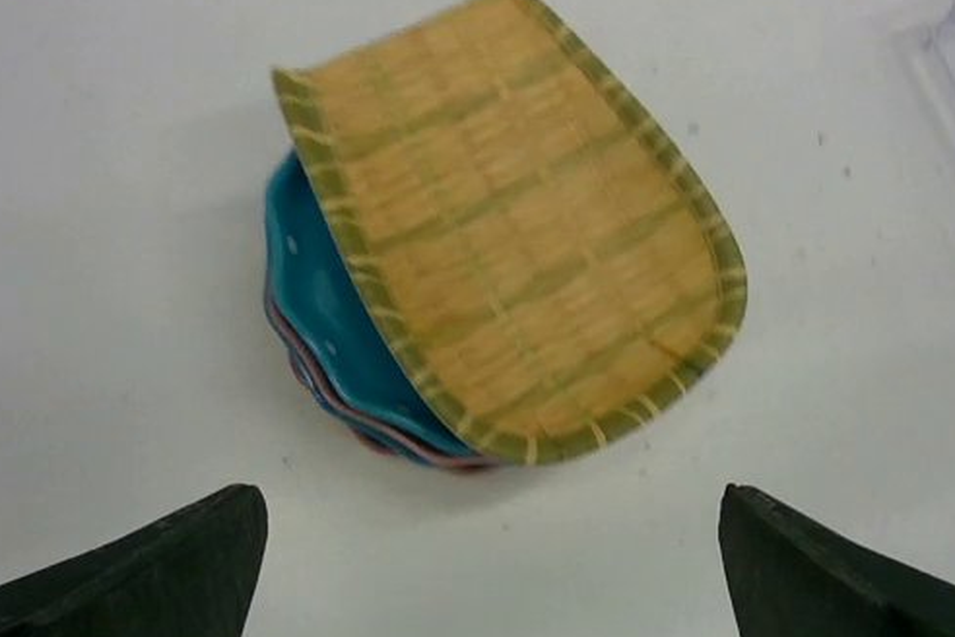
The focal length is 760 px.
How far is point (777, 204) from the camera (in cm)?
48.3
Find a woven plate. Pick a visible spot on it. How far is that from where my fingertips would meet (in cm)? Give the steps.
Where the fingertips would meet: at (489, 504), depth ≈ 14.9 cm
Woven plate: at (542, 259), depth ≈ 34.1 cm
Forward = object depth − fingertip depth = 34.1 − 14.9 = 19.2 cm
Right of the fingertips ≈ 1.6 cm
Down from the fingertips ≈ -8.9 cm
Straight-line distance = √(forward² + right² + down²) = √(19.2² + 1.6² + (-8.9)²) = 21.2 cm
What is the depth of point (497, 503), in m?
0.418
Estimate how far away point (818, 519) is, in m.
0.450
